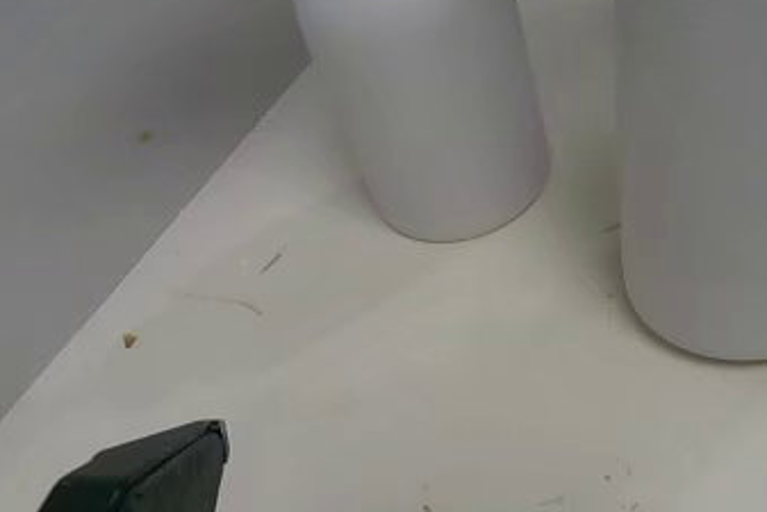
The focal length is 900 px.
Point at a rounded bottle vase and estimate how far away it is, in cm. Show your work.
Location: (419, 58)
Edge pixels: (311, 65), (518, 9)
Apparent size = √((518 - 311)² + (65 - 9)²) = 214 px
Physical size ≈ 7.2 cm
Distance from the camera = focal length · physical size / apparent size = 900 · 7.2 / 214 = 30.3 cm
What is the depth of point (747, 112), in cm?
21.2
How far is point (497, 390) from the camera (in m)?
0.313
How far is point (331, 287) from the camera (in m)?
0.367
